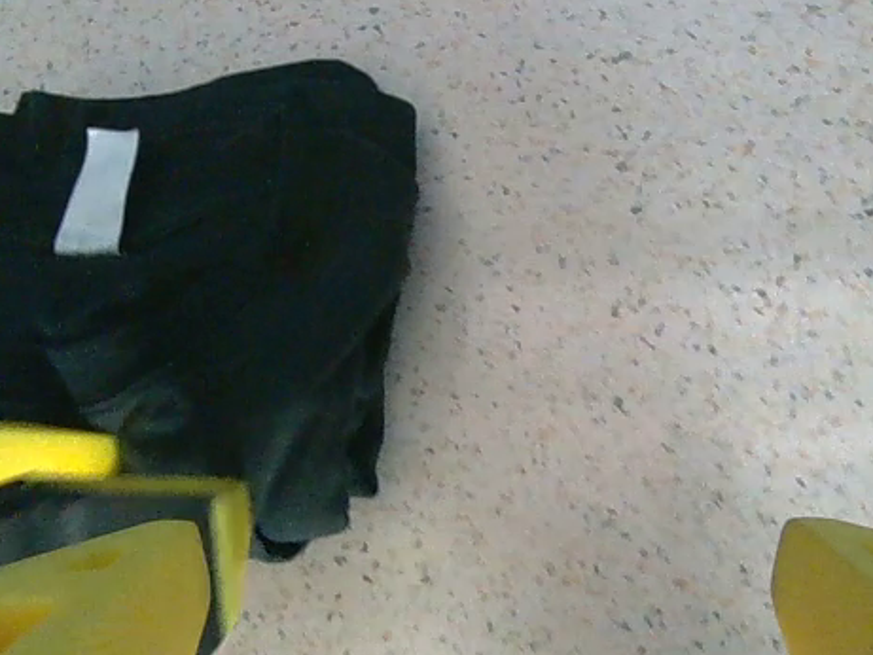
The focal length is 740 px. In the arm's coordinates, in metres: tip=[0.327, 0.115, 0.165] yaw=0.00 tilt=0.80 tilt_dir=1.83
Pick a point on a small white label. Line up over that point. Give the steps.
Small white label: pixel (89, 230)
Going straight down, the gripper lands at: (611, 533)
Error right in the picture ≈ -0.169 m
Error up in the picture ≈ 0.102 m
Picture right, in the arm's axes = (cos(yaw), sin(yaw)) = (cos(0.00), sin(0.00)) = (1.000, 0.000)
Picture up, in the arm's axes = (-sin(yaw), cos(yaw)) = (0.000, 1.000)
Move = error right · picture right + error up · picture up = -0.169 · (1.000, 0.000) + 0.102 · (0.000, 1.000) = (-0.169, 0.102) m
Target = tip + move = (0.327, 0.115) + (-0.169, 0.102) = (0.158, 0.217) m
Length of the move = √((-0.169)² + 0.102²) = 0.197 m
Lined up before moving (within 0.02 m)? 0.197 ≥ 0.02, so no
